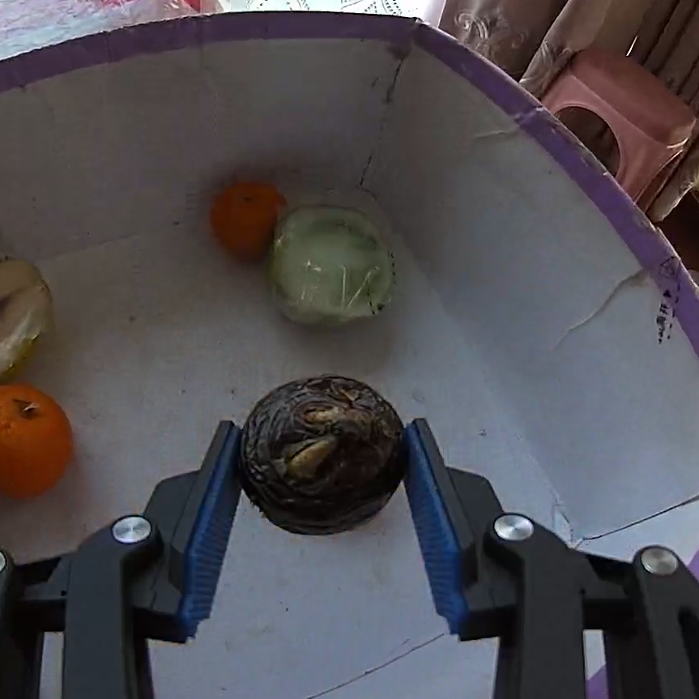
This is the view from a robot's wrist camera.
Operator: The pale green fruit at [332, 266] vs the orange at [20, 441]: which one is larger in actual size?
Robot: pale green fruit
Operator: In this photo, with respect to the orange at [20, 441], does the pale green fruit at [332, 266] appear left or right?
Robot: right
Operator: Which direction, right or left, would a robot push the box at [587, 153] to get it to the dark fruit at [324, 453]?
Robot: left
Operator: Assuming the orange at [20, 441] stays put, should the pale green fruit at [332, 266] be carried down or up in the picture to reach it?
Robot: down
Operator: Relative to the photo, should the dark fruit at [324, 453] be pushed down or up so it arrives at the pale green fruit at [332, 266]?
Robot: up
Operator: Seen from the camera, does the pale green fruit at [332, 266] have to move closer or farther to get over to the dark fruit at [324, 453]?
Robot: closer
